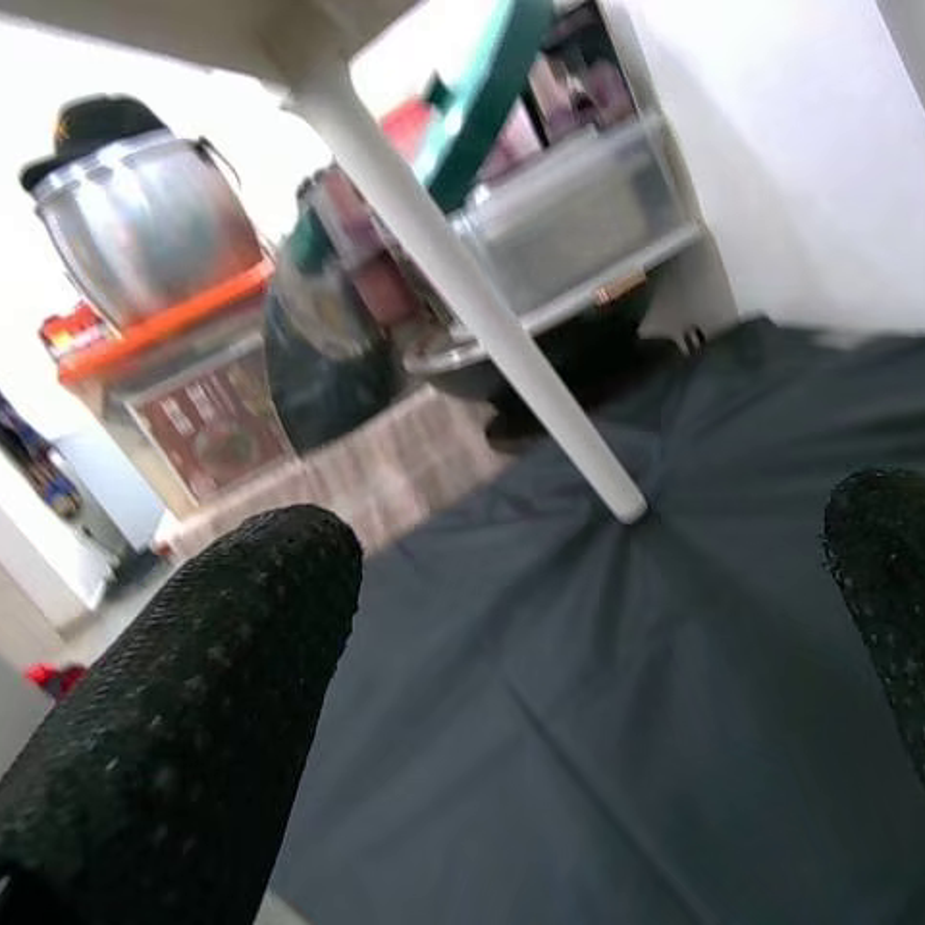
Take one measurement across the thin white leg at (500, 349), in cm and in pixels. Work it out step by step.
Real span ≈ 36.4 cm
Opposite edges: (309, 72), (617, 518)
Span in pixels = √((617 - 309)² + (518 - 72)²) = 542 px
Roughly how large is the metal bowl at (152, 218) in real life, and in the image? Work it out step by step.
Real span ≈ 23.1 cm
Opposite edges: (64, 263), (226, 182)
Span in pixels = √((226 - 64)² + (263 - 182)²) = 181 px
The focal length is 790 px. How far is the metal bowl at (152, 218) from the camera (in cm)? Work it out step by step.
Depth = focal length · real span / span in pixels = 790 · 23.1 / 181 = 100.8 cm
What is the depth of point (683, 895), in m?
0.309
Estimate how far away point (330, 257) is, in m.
1.159
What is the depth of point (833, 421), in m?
0.585
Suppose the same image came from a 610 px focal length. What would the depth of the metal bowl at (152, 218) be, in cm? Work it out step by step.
Depth = focal length · real span / span in pixels = 610 · 23.1 / 181 = 77.9 cm
